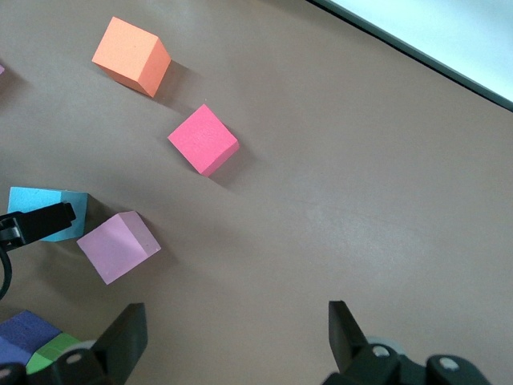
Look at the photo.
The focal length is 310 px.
Putting the purple block at (122, 242) and the blue block at (26, 200) in a lunchbox without changing their sideways order in the image, on which side does the purple block at (122, 242) end up: right or left?
right

Between the orange block at (131, 54) and the blue block at (26, 200), which has the larger pixel column number, counting from the image's left edge: the orange block at (131, 54) or the blue block at (26, 200)?
the orange block

With the photo rotated by one half turn, is the orange block at (131, 54) to the right or left of the green block at (50, 352)?
left

If this photo were printed as a transparency, would the purple block at (122, 242) appear on the left or right when viewed face-down?
right

